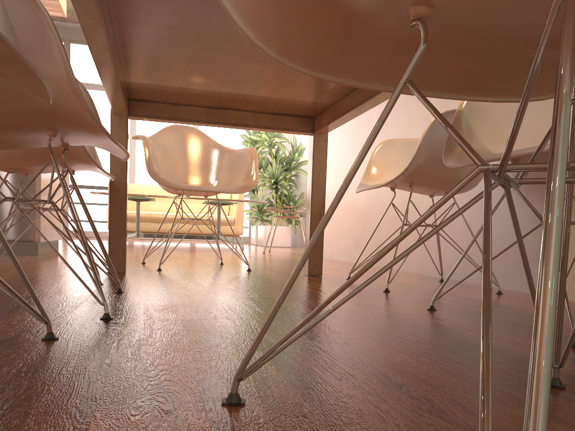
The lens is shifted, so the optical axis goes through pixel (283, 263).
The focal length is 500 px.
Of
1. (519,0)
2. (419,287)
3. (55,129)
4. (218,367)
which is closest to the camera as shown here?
(519,0)

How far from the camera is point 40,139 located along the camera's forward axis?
4.13ft

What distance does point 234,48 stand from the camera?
5.11 ft

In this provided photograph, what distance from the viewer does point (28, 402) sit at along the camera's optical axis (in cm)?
59

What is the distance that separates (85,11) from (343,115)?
1.15m

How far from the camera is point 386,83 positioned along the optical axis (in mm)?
653

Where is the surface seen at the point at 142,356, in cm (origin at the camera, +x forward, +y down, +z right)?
(82, 15, -23)

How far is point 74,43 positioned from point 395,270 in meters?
7.13

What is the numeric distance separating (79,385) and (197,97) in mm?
1743

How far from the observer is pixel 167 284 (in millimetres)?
1872

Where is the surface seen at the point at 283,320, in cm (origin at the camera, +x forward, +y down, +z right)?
(121, 14, 0)

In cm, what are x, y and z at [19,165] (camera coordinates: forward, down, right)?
(181, -36, -96)

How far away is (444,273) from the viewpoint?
2.68 m

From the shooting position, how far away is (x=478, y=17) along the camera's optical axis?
48 centimetres

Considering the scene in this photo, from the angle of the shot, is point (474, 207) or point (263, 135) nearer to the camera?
point (474, 207)

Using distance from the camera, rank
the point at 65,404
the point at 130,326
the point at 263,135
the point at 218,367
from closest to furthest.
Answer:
1. the point at 65,404
2. the point at 218,367
3. the point at 130,326
4. the point at 263,135

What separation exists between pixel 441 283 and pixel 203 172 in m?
1.56

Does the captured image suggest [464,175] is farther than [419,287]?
No

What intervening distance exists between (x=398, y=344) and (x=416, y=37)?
0.60m

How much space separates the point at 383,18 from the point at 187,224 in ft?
20.7

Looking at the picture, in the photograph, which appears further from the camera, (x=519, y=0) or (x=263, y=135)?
(x=263, y=135)

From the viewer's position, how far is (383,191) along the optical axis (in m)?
3.43

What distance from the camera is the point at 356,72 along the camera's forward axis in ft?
2.06
